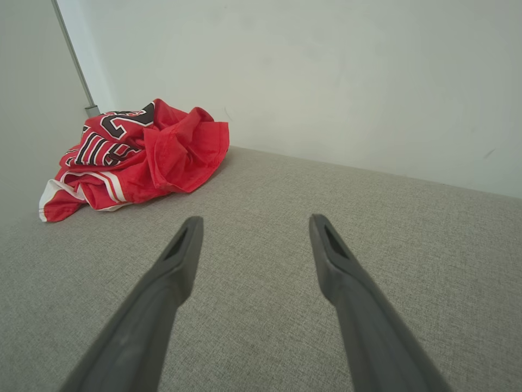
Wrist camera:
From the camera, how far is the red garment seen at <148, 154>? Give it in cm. 32.6
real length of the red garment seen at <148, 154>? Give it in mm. 255
